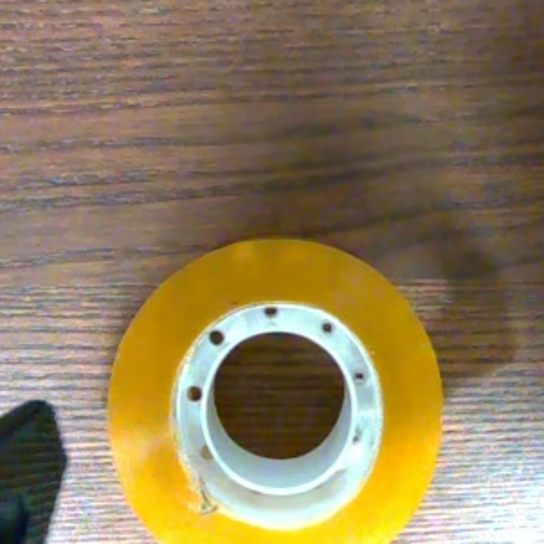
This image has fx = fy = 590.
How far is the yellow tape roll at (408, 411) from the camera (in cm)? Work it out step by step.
Actual span ≈ 5.4 cm
Edges: (108, 392), (442, 392)
Span in the image = 442 − 108 = 334 px
Distance = focal length × actual span ÷ span in the image = 590 × 5.4 ÷ 334 = 9.5 cm
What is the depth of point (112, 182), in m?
0.11
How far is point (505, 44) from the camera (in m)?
0.12
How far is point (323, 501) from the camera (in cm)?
9.5
